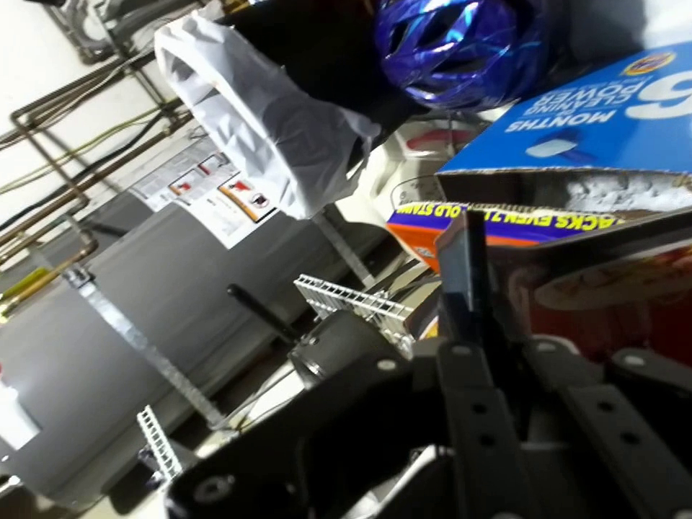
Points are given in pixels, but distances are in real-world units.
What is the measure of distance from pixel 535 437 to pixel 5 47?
2365mm

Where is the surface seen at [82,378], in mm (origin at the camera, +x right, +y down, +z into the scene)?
(-583, 266, 1216)

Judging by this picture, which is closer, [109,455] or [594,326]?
[594,326]

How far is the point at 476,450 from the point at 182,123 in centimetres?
233.7

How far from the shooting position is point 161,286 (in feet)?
4.242

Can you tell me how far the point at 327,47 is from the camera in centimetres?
72.9

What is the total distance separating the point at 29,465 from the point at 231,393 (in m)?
0.451

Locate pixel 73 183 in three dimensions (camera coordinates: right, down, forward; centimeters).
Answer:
(-101.4, -28.4, 205.7)

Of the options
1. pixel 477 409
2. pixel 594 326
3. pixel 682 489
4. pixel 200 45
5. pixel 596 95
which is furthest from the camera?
pixel 200 45

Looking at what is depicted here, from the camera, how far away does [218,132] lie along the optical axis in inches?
31.28

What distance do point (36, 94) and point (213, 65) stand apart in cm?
170.1

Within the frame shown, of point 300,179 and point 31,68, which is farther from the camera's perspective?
point 31,68

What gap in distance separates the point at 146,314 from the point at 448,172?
0.937 metres

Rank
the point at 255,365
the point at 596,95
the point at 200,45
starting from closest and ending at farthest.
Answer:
the point at 596,95 → the point at 200,45 → the point at 255,365

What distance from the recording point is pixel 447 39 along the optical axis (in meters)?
0.554

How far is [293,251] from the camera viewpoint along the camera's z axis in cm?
141.6

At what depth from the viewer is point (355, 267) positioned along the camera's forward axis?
1.551 meters

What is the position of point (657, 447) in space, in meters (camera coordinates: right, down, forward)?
(0.051, 0.031, 0.083)

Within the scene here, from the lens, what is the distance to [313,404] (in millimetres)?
107

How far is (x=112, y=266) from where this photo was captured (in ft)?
4.376

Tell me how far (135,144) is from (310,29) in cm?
165.2

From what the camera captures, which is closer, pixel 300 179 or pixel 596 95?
pixel 596 95

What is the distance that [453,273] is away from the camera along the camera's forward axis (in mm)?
164
